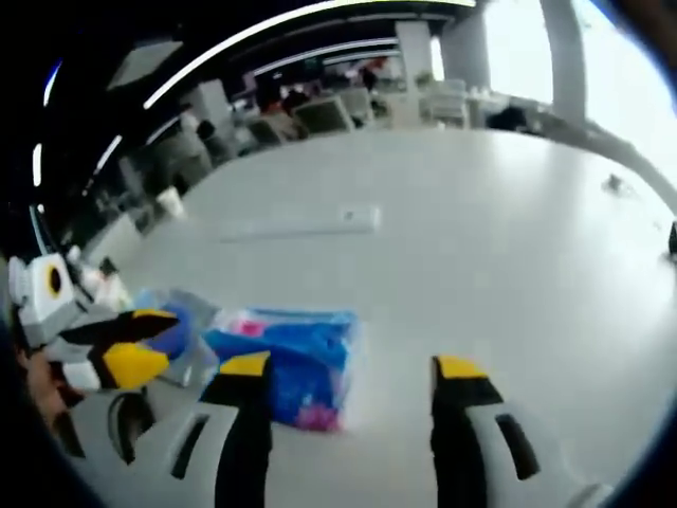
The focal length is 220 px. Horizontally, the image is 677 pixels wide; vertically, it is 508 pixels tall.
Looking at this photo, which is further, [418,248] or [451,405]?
[418,248]

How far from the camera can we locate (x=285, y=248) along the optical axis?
301 millimetres

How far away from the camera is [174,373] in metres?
0.171

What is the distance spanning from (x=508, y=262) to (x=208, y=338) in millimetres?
312

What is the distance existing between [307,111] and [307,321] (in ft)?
5.810

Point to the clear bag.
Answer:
(181, 323)

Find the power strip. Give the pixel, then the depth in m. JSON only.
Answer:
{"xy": [300, 222], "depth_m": 0.340}

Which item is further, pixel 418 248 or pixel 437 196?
pixel 437 196

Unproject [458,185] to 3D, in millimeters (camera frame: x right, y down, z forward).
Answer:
(191, -125, 343)

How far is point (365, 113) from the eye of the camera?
2.103 meters

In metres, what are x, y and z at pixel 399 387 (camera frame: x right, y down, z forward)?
(0.039, 0.100, 0.150)

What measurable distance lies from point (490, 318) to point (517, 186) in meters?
0.303

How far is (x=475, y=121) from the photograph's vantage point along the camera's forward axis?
2.083m

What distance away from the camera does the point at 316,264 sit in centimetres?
26.6

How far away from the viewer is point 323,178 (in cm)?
45.4

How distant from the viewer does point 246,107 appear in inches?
97.97

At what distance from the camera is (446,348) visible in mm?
164

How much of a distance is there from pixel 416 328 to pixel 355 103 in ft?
8.127

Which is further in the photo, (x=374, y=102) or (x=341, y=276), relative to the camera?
(x=374, y=102)
